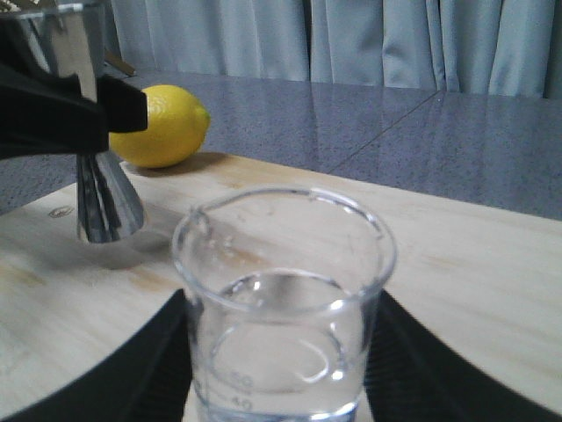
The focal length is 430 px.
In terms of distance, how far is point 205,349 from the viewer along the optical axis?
0.092 m

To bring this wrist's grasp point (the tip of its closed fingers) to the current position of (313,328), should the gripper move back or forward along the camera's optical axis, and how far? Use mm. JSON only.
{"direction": "back", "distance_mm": 35}

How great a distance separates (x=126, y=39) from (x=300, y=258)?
0.921 meters

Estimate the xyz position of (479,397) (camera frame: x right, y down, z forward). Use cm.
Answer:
(3.0, 3.0, 6.7)

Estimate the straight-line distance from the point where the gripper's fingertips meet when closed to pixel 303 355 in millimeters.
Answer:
30

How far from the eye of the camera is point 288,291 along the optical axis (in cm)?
12.2

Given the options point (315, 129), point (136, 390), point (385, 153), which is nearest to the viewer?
point (136, 390)

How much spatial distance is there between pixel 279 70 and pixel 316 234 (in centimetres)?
64.2

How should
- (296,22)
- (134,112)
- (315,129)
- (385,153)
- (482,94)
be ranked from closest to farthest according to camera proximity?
(134,112) < (385,153) < (315,129) < (482,94) < (296,22)

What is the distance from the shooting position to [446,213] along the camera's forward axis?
0.266 metres

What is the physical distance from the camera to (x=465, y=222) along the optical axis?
10.03 inches

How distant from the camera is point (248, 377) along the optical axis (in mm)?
91

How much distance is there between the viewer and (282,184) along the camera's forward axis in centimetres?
32.0

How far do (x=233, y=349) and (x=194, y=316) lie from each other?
0.035ft

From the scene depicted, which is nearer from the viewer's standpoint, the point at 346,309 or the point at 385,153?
the point at 346,309

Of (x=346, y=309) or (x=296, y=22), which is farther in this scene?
(x=296, y=22)

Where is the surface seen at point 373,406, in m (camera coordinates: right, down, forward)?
(0.021, 0.049, 0.103)

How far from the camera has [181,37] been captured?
80.8cm

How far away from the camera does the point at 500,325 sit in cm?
18.2

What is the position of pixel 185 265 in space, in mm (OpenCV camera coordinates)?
(-23, 15, 100)

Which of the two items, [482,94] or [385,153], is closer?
[385,153]

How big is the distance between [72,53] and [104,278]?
11.8cm

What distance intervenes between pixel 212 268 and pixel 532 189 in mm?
291

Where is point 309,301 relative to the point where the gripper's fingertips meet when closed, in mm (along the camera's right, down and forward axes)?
(6, -3, 5)

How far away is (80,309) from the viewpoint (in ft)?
0.716

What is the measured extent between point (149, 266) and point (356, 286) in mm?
165

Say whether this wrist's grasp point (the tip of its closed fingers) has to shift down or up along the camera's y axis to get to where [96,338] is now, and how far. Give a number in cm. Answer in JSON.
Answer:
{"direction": "down", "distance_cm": 3.1}
